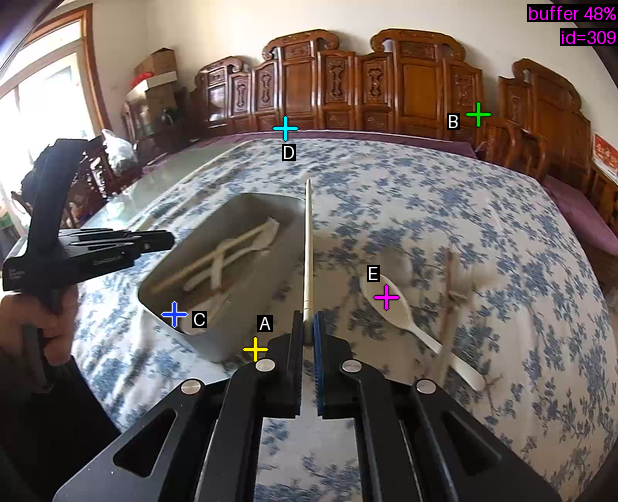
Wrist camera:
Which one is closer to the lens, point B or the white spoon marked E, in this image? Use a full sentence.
Of point B and the white spoon marked E, the camera is closer to the white spoon marked E.
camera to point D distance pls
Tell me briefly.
Point D sits 1338 mm from the camera.
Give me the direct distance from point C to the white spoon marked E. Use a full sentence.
The distance separating point C and the white spoon marked E is roughly 235 mm.
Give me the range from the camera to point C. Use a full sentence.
Relative to the camera, point C sits at a depth of 245 mm.
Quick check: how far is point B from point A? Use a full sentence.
The distance of point B from point A is about 1373 mm.
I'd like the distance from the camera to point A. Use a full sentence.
Along the camera's viewing axis, point A is 208 mm out.
